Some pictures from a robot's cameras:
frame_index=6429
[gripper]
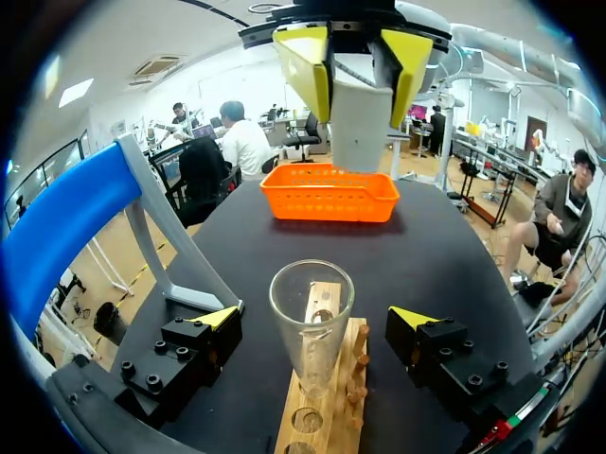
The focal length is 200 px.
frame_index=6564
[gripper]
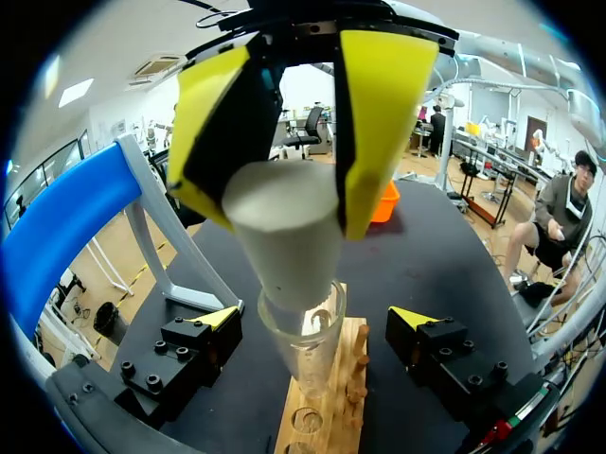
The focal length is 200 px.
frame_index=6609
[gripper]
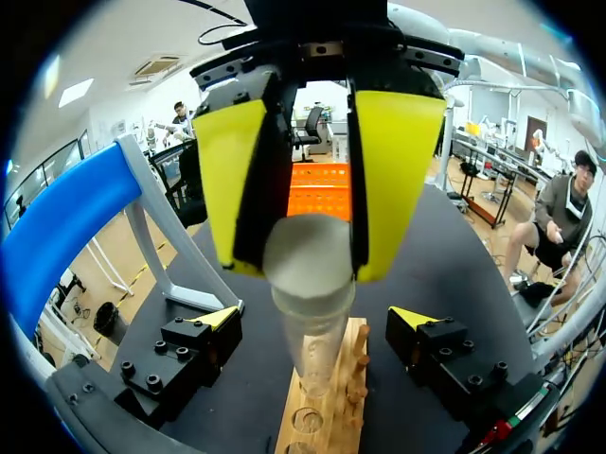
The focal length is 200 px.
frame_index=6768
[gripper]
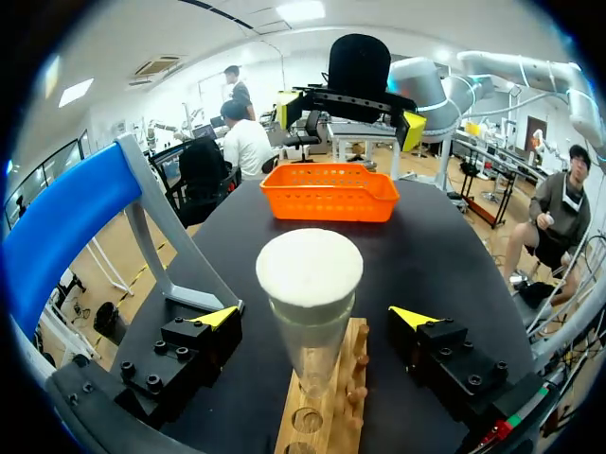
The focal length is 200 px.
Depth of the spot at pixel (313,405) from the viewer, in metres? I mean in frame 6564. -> Approximately 0.16 metres.
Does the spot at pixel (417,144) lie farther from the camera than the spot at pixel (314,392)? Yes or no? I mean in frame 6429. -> Yes.
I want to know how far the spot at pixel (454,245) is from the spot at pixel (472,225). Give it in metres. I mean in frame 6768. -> I'd say 1.88 metres.
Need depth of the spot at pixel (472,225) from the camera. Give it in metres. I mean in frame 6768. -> Close to 1.62 metres.
